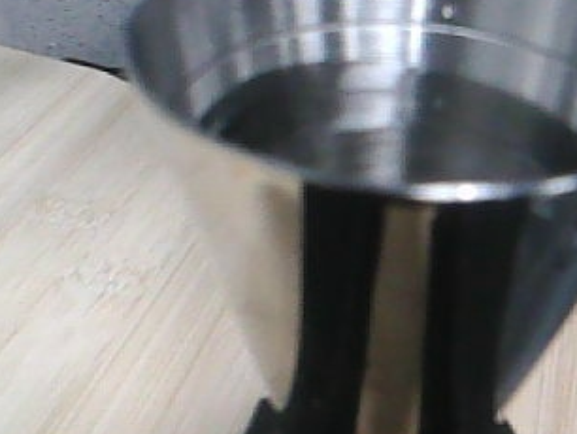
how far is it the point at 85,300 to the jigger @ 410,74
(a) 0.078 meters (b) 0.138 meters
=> b
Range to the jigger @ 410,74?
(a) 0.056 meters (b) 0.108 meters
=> b
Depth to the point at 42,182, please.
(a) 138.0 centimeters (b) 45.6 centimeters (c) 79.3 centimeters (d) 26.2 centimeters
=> d
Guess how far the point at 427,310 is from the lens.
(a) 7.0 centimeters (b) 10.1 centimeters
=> a
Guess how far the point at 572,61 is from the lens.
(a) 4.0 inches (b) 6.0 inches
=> a
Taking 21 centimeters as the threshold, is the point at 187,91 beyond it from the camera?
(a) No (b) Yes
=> a
